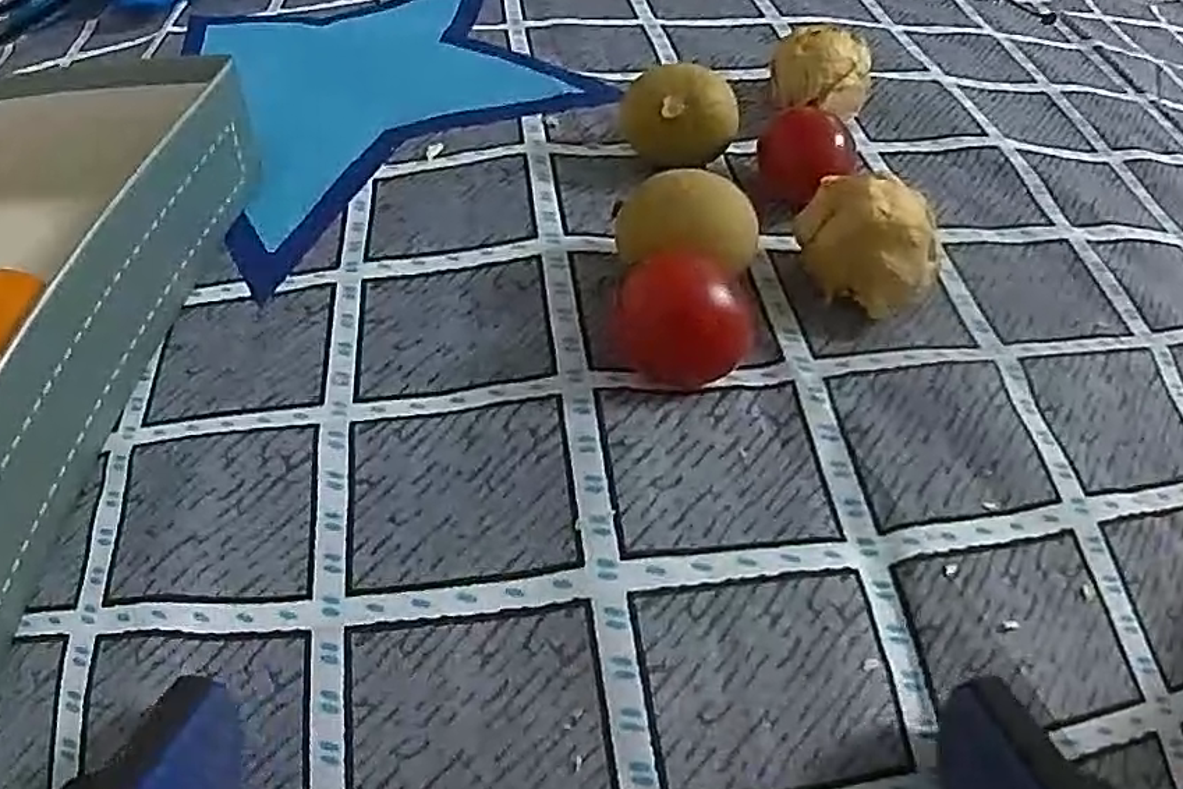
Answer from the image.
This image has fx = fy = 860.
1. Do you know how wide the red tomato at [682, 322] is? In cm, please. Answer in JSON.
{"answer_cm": 2.2}
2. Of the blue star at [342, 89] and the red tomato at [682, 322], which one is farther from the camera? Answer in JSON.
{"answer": "blue star"}
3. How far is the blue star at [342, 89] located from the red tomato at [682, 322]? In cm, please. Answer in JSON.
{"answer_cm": 14.4}
